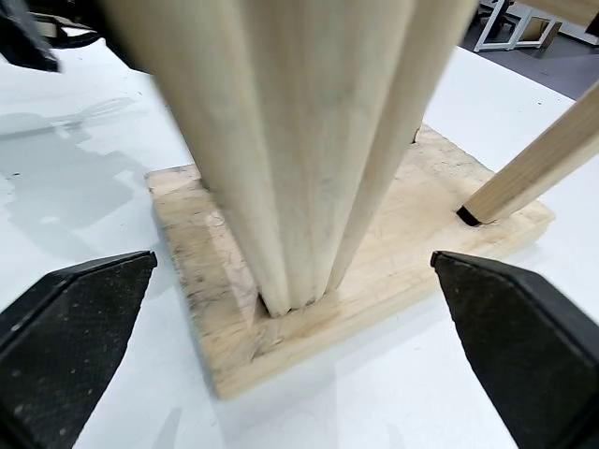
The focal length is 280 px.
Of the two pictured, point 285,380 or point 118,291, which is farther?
point 285,380

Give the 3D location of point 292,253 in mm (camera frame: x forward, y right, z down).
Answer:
(84, -1, 3)

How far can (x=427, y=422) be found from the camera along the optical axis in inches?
5.00

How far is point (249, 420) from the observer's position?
0.121m

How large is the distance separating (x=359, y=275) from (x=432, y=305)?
2.23 inches

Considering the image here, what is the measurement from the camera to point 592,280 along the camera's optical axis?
7.43 inches

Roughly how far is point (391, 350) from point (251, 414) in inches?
2.94

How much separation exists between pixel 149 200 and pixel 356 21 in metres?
0.195

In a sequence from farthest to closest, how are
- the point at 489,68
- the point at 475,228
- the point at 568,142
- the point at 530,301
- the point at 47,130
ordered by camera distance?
1. the point at 489,68
2. the point at 47,130
3. the point at 475,228
4. the point at 568,142
5. the point at 530,301

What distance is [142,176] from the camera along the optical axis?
0.215m

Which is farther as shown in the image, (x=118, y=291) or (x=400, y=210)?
(x=400, y=210)

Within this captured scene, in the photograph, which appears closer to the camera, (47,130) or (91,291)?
(91,291)

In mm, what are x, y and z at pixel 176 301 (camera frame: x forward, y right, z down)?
(154, -64, 32)

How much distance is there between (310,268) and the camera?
97 millimetres

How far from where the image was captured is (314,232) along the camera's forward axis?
76 mm

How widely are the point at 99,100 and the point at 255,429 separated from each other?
0.323 metres

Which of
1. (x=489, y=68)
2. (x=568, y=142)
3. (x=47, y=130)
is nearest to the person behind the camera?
(x=568, y=142)

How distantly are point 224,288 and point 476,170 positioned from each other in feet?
0.669

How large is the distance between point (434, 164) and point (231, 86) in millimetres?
213

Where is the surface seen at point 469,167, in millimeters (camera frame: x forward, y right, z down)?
(218, 133, -58)

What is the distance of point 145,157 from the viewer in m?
0.229

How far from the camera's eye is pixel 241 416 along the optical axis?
0.122m

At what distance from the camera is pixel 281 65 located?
0.043 m
